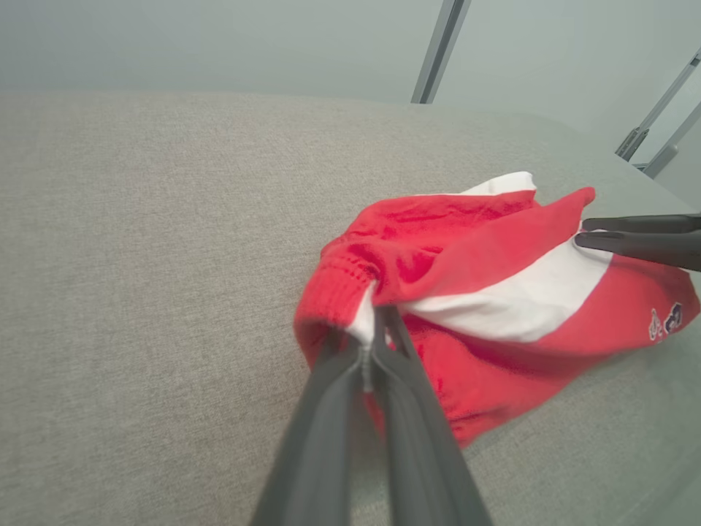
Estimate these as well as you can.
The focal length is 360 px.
Taking depth into account, what's the distance between point column 391, row 203 and point column 60, row 369? Round it. Answer in a sentence.
The real-world distance between point column 391, row 203 and point column 60, row 369 is approximately 18 cm.
Taking depth into account, what's the distance between point column 248, row 155 and point column 204, row 479? Round it. Answer in a sentence.
The real-world distance between point column 248, row 155 and point column 204, row 479 is approximately 22 cm.
Taking depth into account, what's the distance between point column 627, row 80 and point column 335, row 170? Round it. Answer in a sentence.
The real-world distance between point column 627, row 80 and point column 335, row 170 is approximately 118 cm.
Answer this for the image: point column 391, row 203 closer to the camera than point column 335, row 170?
Yes
What's the distance from my viewpoint to point column 60, row 369? Round it. Answer in a sentence.
The camera is separated from point column 60, row 369 by 15 cm.
Give the depth of point column 627, row 80 relative to the camera. Round it. Answer in a sentence.
The picture puts point column 627, row 80 at a depth of 100 cm.
quick check: point column 204, row 479 or point column 51, row 80 closer to cam? Answer in a sentence.
Between point column 204, row 479 and point column 51, row 80, the one more in the foreground is point column 204, row 479.
Depth estimate for point column 248, row 155, please. Round it. Answer in a sentence.
From the lens, point column 248, row 155 is about 28 cm away.
